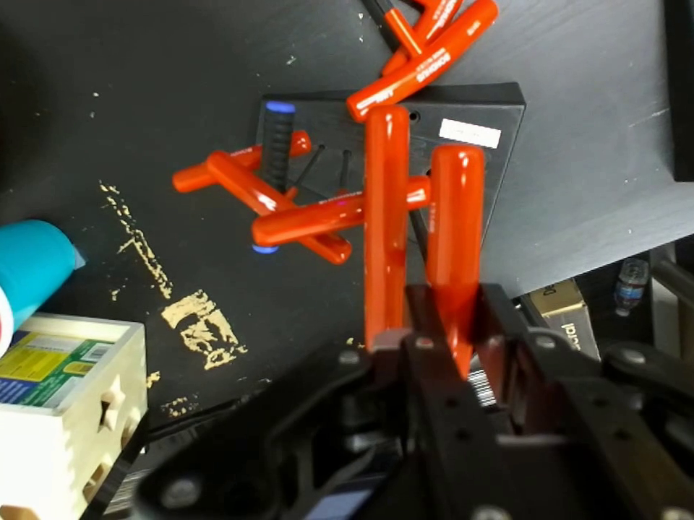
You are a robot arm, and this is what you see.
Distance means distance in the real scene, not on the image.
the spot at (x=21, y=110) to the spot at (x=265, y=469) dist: 46.0 centimeters
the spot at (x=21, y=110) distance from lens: 43.9 centimeters
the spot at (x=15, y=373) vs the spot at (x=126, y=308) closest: The spot at (x=15, y=373)
